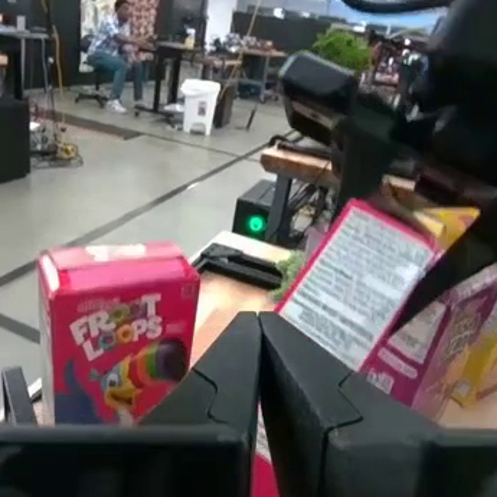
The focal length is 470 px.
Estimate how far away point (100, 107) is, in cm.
591.8
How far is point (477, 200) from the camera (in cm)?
21.5
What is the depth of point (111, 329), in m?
0.224
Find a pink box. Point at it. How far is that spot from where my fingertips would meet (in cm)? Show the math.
Where the fingertips would meet: pixel (262, 335), depth: about 11.0 cm
Pink box: pixel (118, 336), depth: about 22.8 cm
Ahead = object depth - fingertip depth = 22.8 - 11.0 = 11.8 cm
Right of the fingertips: about -5.9 cm
Down from the fingertips: about 2.1 cm
Total distance = sqrt(ahead^2 + right^2 + down^2) = sqrt(11.8^2 + (-5.9)^2 + 2.1^2) = 13.4 cm
